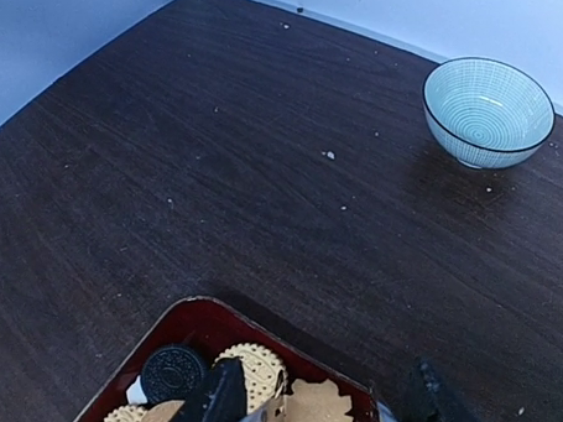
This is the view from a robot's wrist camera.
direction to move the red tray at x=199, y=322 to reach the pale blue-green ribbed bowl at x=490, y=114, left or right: right
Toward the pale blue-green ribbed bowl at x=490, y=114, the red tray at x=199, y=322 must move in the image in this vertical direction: up.
